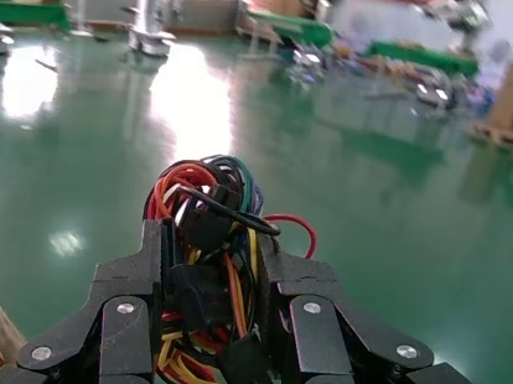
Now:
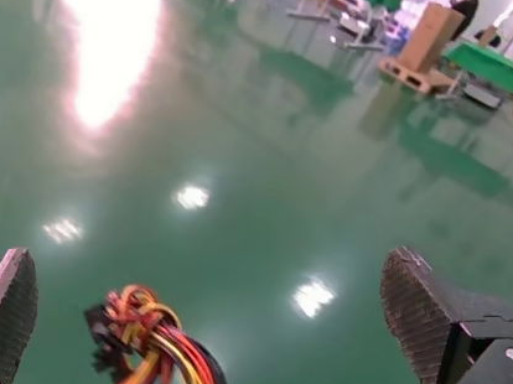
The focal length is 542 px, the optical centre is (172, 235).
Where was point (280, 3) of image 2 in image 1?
[354, 87]
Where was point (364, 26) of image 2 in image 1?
[444, 95]
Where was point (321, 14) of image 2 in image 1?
[397, 90]
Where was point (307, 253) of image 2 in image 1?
[428, 327]
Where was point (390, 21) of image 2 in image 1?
[470, 84]
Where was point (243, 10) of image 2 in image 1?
[318, 100]
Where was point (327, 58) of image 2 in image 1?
[411, 132]
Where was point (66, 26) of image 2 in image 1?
[155, 143]
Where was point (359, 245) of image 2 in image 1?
[482, 318]
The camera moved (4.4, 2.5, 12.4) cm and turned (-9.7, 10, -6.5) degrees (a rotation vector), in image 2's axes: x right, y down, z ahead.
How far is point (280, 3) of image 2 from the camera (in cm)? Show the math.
Same point in image 1: (354, 87)
Lens distortion: small
Corrected for the turn = (354, 87) rotated by (9.7, -10, 6.5) degrees = (282, 9)
Parallax in y = 9 - 3 = 6 px, too small to triangulate
Depth by eye ≈ 697.6 cm
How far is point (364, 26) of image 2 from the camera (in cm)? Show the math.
Same point in image 1: (444, 95)
Lens distortion: small
Corrected for the turn = (444, 95) rotated by (9.7, -10, 6.5) degrees = (364, 33)
Parallax in y = 33 - 26 = 7 px, too small to triangulate
Depth by eye ≈ 671.3 cm
